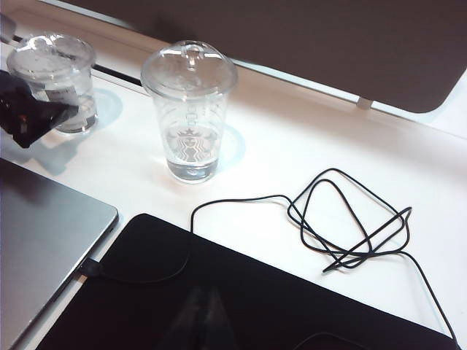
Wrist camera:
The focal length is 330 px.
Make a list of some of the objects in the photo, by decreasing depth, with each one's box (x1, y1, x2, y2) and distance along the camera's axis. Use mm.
black cable: [12, 35, 142, 87]; 557 mm
black cable: [80, 168, 460, 349]; 411 mm
silver laptop: [0, 158, 117, 350]; 344 mm
black desk mat: [38, 214, 454, 350]; 327 mm
clear plastic cup: [142, 41, 237, 183]; 319 mm

